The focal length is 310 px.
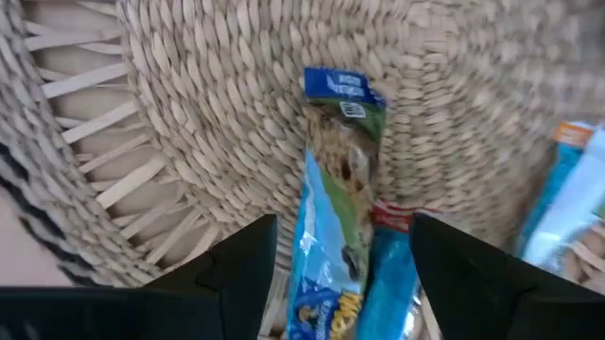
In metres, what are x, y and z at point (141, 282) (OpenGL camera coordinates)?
(-0.073, -0.049, -0.135)

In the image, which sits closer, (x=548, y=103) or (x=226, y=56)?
(x=226, y=56)

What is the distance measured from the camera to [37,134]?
121 millimetres

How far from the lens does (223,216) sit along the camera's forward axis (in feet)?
0.450

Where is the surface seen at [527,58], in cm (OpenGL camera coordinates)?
(10.3, 5.3, -14.0)

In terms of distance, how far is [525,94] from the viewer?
14.4cm

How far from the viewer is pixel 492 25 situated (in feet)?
0.444

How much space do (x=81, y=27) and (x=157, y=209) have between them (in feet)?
0.251

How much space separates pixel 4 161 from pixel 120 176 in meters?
0.043

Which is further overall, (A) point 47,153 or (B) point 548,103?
(B) point 548,103

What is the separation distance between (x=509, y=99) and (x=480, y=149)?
1.04 inches

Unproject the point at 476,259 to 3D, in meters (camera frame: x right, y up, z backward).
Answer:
(0.039, -0.019, -0.069)

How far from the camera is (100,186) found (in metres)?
0.128

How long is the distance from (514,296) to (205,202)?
115 millimetres

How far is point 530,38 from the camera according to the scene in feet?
0.454

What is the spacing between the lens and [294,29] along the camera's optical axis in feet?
0.413

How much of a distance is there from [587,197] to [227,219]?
168 mm

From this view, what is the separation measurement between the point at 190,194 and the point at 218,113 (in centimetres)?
3.7

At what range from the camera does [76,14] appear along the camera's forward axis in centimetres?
11.5

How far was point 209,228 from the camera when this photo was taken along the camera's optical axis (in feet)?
0.450

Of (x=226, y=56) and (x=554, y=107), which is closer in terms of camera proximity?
(x=226, y=56)
